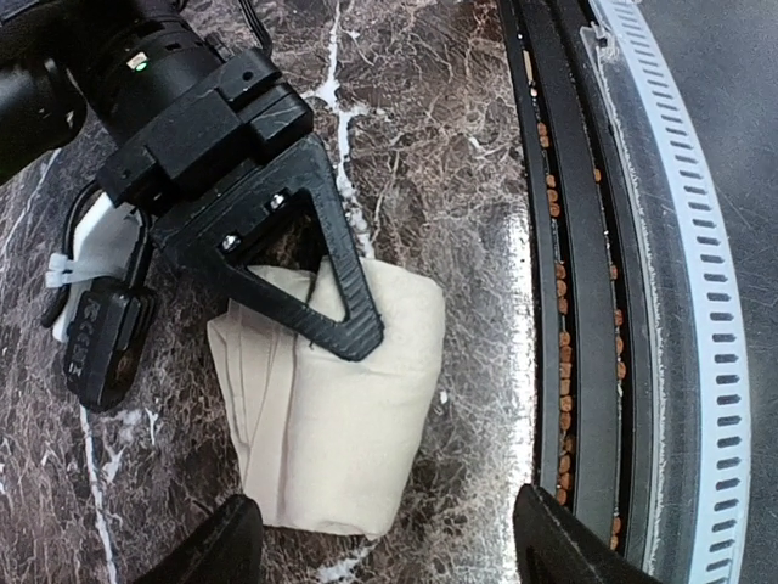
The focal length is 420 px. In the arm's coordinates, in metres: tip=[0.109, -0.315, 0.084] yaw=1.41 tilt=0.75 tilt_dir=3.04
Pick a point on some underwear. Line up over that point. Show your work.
Underwear: at (347, 413)
Spot straight below the gripper: (394, 489)
Offset right in the picture ≈ -0.016 m
Offset up in the picture ≈ 0.028 m
Picture right, in the arm's axes = (cos(yaw), sin(yaw)) = (cos(1.41), sin(1.41)) = (0.160, 0.987)
Picture up, in the arm's axes = (-sin(yaw), cos(yaw)) = (-0.987, 0.160)
Move = offset right × picture right + offset up × picture up = -0.016 × (0.160, 0.987) + 0.028 × (-0.987, 0.160) = (-0.030, -0.011) m
Target = tip + move = (0.109, -0.315) + (-0.030, -0.011) = (0.079, -0.326) m
Length of the move = √((-0.030)² + (-0.011)²) = 0.032 m
Lined up before moving (within 0.02 m)? 0.032 ≥ 0.02, so no
